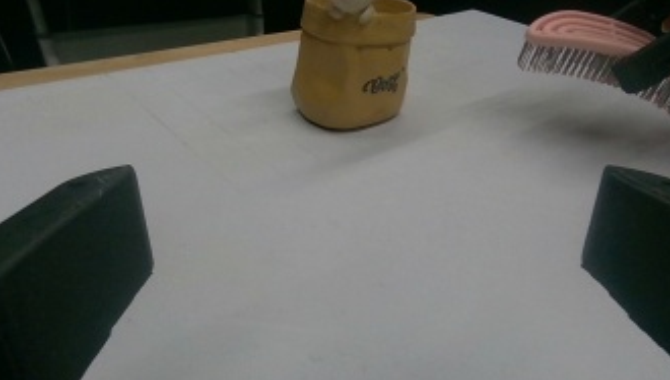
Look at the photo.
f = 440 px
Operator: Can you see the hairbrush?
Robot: Yes
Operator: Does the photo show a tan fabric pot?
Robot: Yes
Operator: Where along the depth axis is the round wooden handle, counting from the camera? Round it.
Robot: I can't tell, because I don't see any round wooden handle.
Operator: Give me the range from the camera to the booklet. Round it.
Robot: I don't see the booklet anywhere in the frame.
